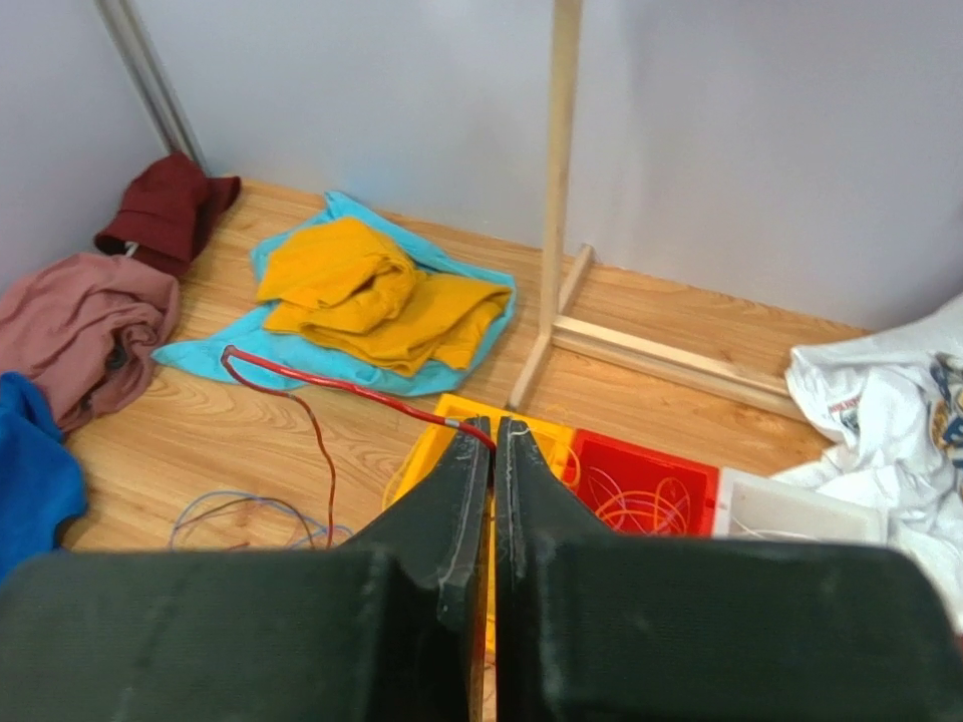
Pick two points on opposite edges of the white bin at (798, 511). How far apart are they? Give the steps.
Physical size ≈ 12.3 cm
Edge pixels: (716, 503), (877, 511)
Size in the image = √((877 - 716)² + (511 - 503)²) = 161 px
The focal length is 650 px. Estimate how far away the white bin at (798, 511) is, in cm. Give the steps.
Distance = focal length × physical size / size in the image = 650 × 12.3 / 161 = 49.7 cm
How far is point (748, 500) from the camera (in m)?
0.505
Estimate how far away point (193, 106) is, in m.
0.824
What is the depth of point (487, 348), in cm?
67.3
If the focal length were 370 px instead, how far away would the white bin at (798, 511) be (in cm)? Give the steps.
Distance = focal length × physical size / size in the image = 370 × 12.3 / 161 = 28.3 cm
